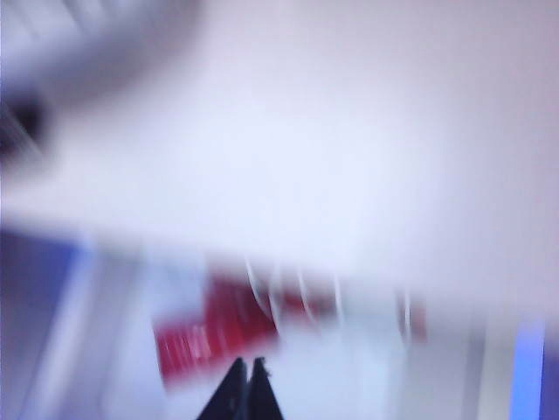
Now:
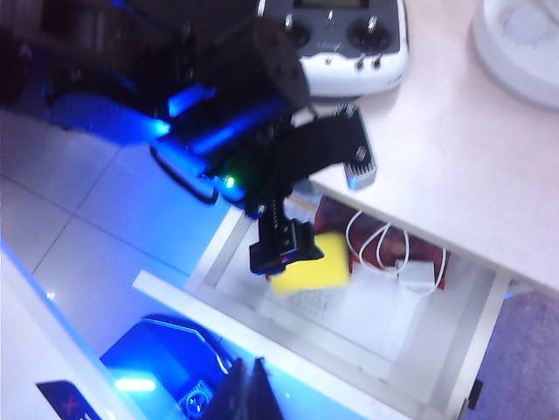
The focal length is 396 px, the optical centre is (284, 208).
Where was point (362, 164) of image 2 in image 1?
moved
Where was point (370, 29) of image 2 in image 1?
out of view
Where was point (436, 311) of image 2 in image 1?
[426, 363]
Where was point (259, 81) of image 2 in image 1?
moved
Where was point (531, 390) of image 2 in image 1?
out of view
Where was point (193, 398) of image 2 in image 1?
out of view
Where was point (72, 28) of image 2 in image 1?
moved
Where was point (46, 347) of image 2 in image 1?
out of view
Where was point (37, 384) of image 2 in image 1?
out of view
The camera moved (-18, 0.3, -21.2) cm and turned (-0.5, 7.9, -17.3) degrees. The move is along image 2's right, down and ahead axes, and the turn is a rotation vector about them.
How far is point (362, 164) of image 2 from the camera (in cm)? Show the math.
Same point in image 1: it moved, so can't triangulate
Depth: about 29.5 cm
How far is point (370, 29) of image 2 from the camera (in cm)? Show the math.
Same point in image 1: out of view, so can't triangulate
Depth: about 43.7 cm
